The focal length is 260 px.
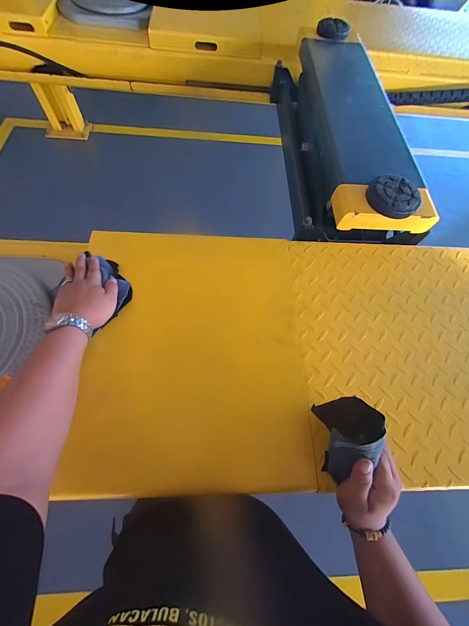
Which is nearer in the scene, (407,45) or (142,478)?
(142,478)

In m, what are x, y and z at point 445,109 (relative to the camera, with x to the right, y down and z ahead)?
(1.046, -1.009, 1.279)

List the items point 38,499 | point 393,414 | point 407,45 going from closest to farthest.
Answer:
point 38,499 < point 393,414 < point 407,45

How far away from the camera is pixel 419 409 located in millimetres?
459

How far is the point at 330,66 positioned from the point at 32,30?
109.0 centimetres

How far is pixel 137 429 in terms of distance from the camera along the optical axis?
43.4cm

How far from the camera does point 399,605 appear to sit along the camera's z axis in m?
0.32

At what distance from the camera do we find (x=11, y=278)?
488mm

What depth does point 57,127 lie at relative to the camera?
209.8cm

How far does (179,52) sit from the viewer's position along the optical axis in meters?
1.02

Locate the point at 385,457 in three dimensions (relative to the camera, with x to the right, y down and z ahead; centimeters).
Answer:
(19.6, 18.6, 33.3)

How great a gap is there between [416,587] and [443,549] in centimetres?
149.8

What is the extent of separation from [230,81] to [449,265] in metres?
1.13

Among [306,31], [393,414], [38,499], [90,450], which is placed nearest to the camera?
[38,499]

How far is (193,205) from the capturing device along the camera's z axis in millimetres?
2507

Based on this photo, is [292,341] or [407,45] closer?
[292,341]

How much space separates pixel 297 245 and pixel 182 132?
2.16 m

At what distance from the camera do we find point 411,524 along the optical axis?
134.4 cm

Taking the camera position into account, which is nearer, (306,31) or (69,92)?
(306,31)

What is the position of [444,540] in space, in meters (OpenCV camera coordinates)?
(1.052, 1.140, 1.291)

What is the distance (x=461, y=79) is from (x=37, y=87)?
8.534ft

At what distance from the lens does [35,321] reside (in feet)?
1.54

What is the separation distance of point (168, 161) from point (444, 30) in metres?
1.94
